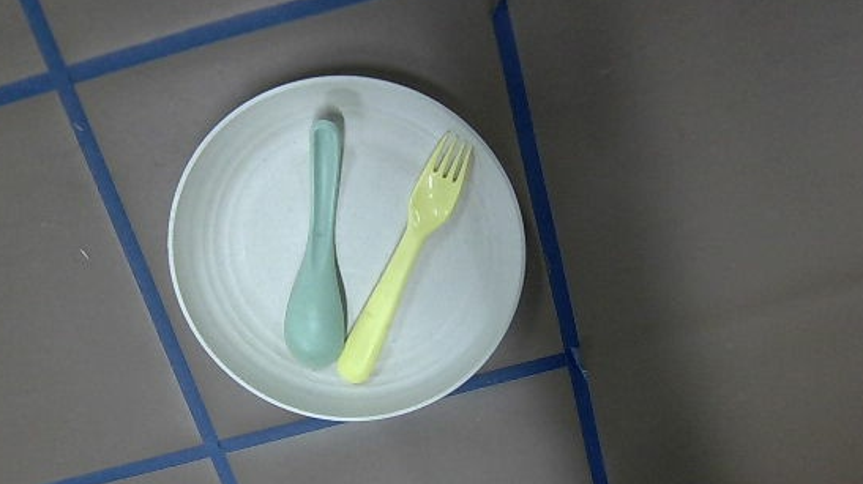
Q1. Could you tell me whether the plate would fit into a gap 0.4 m wide?
A. No B. Yes
A1. B. Yes

Q2. At what distance from the camera does the spoon appear?
A. 0.105 m B. 0.864 m C. 0.212 m D. 0.428 m
A2. D. 0.428 m

